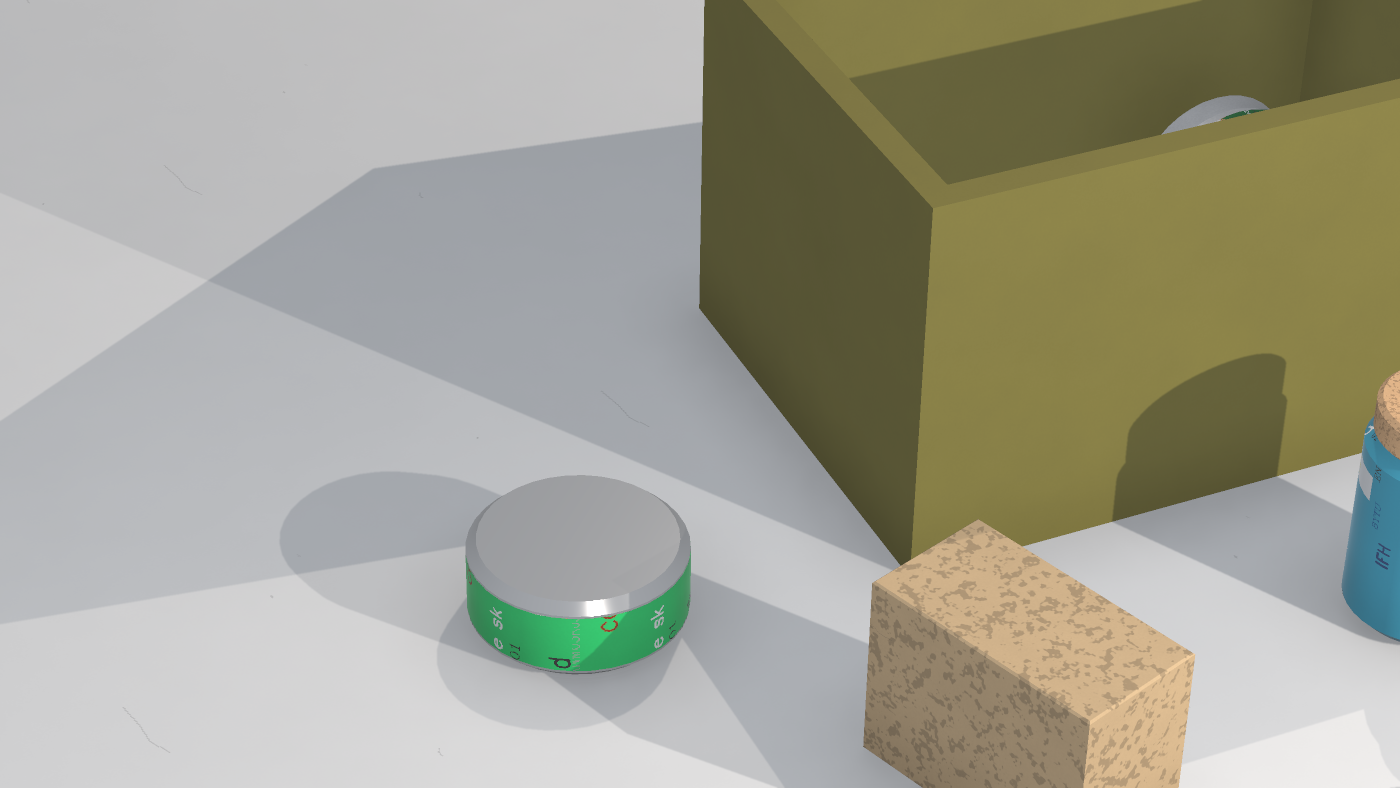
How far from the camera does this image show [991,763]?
122.7cm

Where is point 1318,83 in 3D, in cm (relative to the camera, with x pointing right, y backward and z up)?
(27.3, -155.5, 13.7)

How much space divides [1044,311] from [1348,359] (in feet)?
0.51

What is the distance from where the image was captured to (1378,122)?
1.33 metres

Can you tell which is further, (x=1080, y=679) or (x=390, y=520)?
(x=390, y=520)

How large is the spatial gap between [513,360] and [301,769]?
26.5 centimetres

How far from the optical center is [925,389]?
1.31 metres

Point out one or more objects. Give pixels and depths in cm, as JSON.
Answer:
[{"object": "can", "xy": [578, 574], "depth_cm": 130.6}]

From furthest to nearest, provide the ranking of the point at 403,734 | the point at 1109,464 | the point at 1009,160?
the point at 1009,160 → the point at 1109,464 → the point at 403,734

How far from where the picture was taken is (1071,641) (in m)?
1.21

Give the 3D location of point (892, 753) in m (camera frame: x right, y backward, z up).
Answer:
(0.069, -1.269, -0.130)

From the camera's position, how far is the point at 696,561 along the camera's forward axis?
1.37m

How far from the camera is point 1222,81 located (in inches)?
60.93

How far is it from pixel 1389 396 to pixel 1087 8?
269 mm

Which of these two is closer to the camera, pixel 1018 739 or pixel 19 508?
pixel 1018 739

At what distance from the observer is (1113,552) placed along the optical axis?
1.38 meters

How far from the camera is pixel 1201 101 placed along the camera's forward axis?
5.082ft

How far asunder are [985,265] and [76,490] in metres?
0.38
